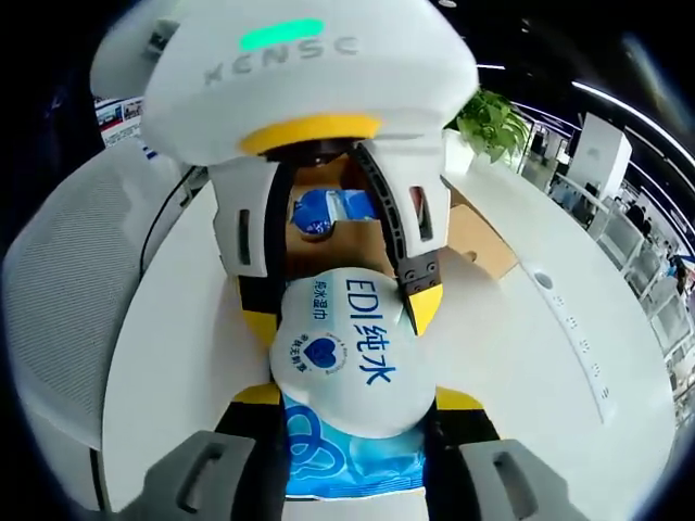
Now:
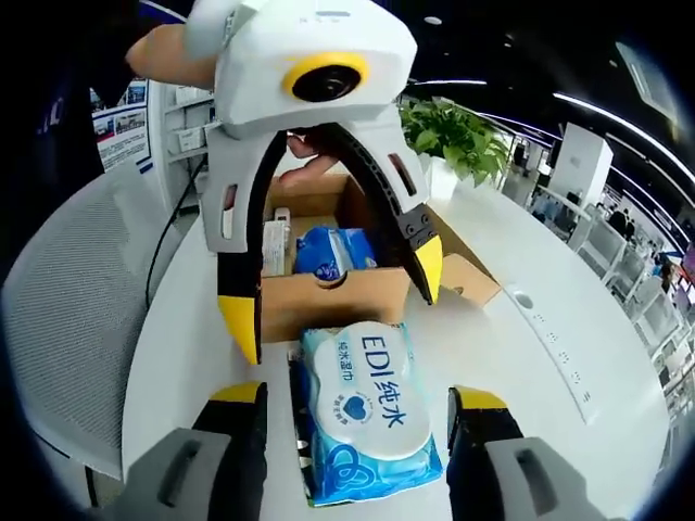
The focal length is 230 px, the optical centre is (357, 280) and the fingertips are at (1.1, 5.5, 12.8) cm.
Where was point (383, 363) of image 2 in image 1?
[370, 305]
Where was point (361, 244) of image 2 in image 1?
[361, 205]
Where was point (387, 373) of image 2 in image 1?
[373, 317]
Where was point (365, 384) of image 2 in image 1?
[341, 326]
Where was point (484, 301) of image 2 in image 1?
[500, 274]
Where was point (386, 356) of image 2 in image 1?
[374, 299]
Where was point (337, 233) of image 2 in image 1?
[336, 194]
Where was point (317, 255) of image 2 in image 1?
[311, 214]
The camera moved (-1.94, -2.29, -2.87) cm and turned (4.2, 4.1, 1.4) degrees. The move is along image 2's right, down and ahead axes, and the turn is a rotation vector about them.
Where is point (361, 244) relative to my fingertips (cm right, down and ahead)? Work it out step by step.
Match in image 1: (361, 205)
Lens distortion: too large to triangulate
Estimated depth ≈ 27.7 cm
Right of the camera = (x − centre x) × depth / focal length = (361 − 357) × 27.7 / 230 = 0.5 cm
Down from the camera = (y − centre y) × depth / focal length = (244 − 280) × 27.7 / 230 = -4.3 cm
Offset = (right, down, depth) − fingertips = (0.5, -4.3, 27.7) − (1.1, 5.5, 12.8) = (-0.6, -9.8, 14.9) cm
Is that point where the fingertips would close? no
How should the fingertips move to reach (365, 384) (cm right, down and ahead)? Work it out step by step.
Match in image 1: (341, 326)
Lens distortion: small
With the camera's turn undone = (341, 326) rotated by (-4.2, -4.1, -1.4) degrees = (325, 345)
Shift in x = 325 − 365 = -40 px
Pixels from centre = 325 − 357 = -32 px
Depth = (focal length × move right − pixels from centre × move ahead) / shift = (230 × (-1.94) − (-32) × (-2.87)) / (-40) = (-446.2 − 91.84) / (-40) = -538.04 / (-40) = 13.5 cm
Right of the camera ≈ 0.5 cm
Down from the camera ≈ 6.6 cm
Offset = (right, down, depth) − fingertips = (0.5, 6.6, 13.5) − (1.1, 5.5, 12.8) = (-0.6, 1.1, 0.7) cm
Is that point where the fingertips would close? maybe
